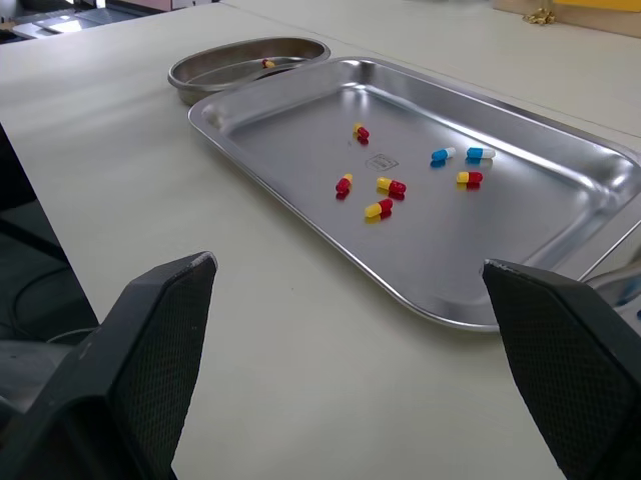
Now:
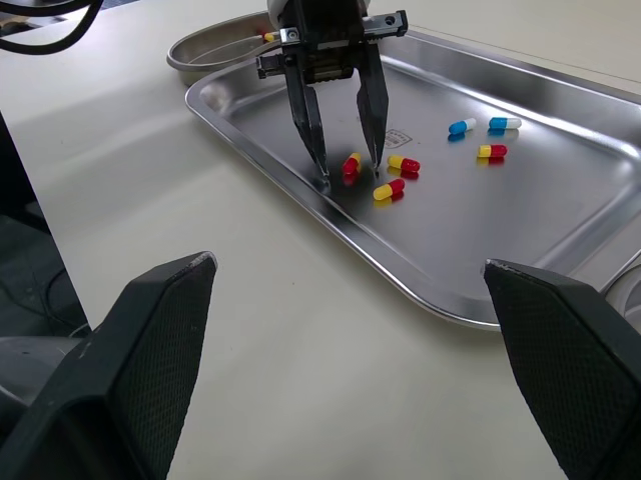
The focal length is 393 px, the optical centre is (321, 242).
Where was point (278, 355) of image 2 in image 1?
[281, 352]
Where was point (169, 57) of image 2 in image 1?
[170, 76]
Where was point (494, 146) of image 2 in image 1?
[471, 173]
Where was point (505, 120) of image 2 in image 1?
[481, 150]
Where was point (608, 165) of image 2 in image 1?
[568, 193]
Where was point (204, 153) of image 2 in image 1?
[205, 168]
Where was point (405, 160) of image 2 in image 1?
[392, 182]
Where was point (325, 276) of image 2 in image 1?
[321, 283]
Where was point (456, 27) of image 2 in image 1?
[437, 64]
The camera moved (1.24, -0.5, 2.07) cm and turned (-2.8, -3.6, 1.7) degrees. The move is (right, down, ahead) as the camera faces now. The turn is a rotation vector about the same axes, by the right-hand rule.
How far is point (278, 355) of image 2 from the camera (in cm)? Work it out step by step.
Match in image 1: (281, 352)
Lens distortion: small
Without the rotation = (281, 352) rotated by (2.8, 3.6, -1.7) degrees = (309, 332)
Disparity in x = 309 - 278 = 31 px
Pixels from centre = 309 - 321 = -12 px
Depth = (focal length · move right - pixels from centre · move ahead) / disparity = (393 · 1.24 - (-12) · 2.07) / 31 = (487.32 - (-24.84)) / 31 = 512.16 / 31 = 16.5 cm
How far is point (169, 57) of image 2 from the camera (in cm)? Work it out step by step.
Match in image 1: (170, 76)
Lens distortion: small
Without the rotation = (170, 76) rotated by (2.8, 3.6, -1.7) degrees = (190, 61)
Disparity in x = 190 - 169 = 21 px
Pixels from centre = 190 - 321 = -131 px
Depth = (focal length · move right - pixels from centre · move ahead) / disparity = (393 · 1.24 - (-131) · 2.07) / 21 = (487.32 - (-271.17)) / 21 = 758.49 / 21 = 36.1 cm
